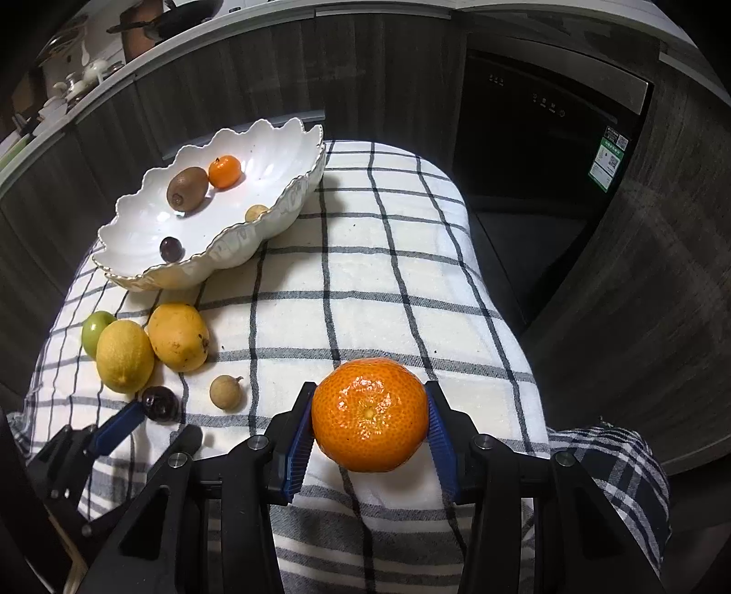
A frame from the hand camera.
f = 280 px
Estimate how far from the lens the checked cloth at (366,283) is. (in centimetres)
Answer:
About 22 cm.
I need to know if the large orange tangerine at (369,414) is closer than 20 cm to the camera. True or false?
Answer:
True.
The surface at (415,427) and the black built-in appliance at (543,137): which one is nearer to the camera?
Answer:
The surface at (415,427).
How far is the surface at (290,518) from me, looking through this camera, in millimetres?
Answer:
About 127 mm.
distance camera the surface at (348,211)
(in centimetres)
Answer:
About 28 cm.
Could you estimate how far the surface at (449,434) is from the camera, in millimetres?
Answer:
About 80 mm.
